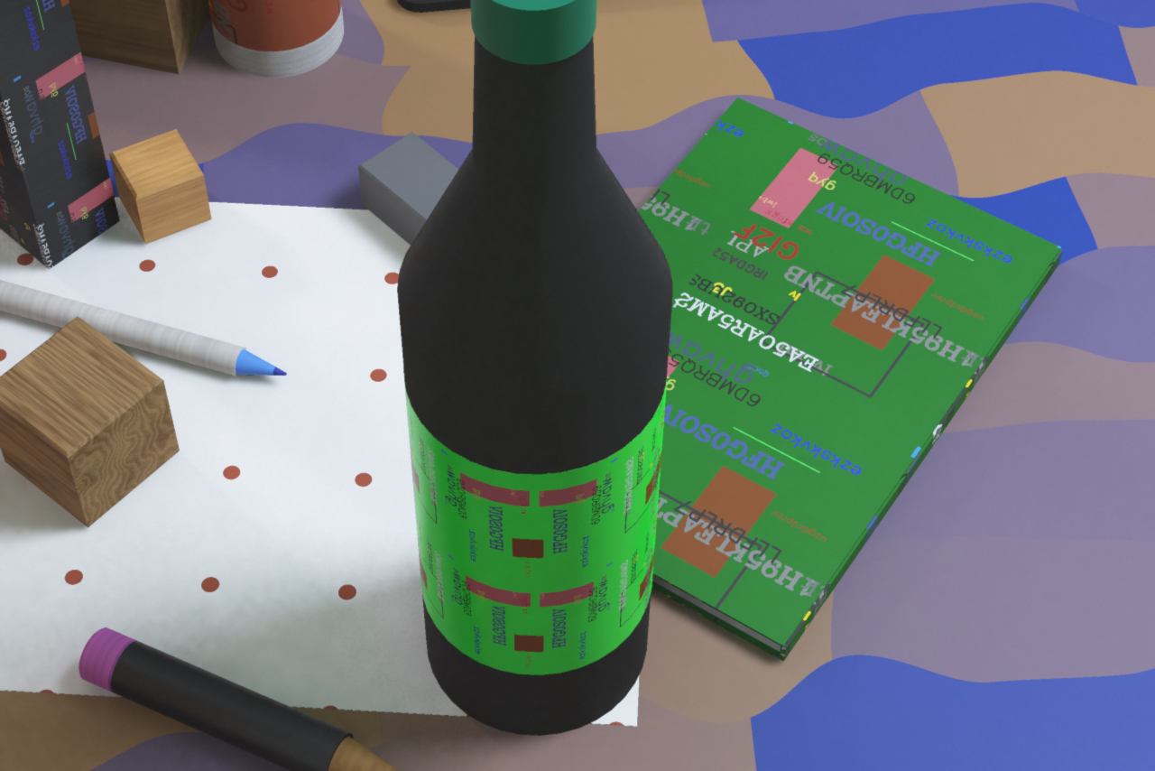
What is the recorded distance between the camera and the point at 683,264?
32.80 inches

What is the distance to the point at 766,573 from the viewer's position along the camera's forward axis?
29.42 inches

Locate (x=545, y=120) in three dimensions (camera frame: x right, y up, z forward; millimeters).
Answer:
(-8, 64, 523)

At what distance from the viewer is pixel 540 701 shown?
70.1 cm

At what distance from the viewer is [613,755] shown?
28.13 inches

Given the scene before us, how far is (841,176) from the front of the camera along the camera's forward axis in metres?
0.863

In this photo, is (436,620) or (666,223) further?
(666,223)

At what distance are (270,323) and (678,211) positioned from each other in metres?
0.165

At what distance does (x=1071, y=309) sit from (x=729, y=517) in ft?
0.569

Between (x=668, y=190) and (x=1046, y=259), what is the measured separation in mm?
150

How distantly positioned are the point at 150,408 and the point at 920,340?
0.936ft

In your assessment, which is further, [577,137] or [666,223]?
[666,223]

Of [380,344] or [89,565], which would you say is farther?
[380,344]

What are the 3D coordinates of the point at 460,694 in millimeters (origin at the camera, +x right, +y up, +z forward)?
(-39, -102, 716)

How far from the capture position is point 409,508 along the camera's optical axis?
0.774 meters

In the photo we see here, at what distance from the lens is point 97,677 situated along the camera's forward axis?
71.5 cm

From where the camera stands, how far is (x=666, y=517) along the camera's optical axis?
76.1 cm
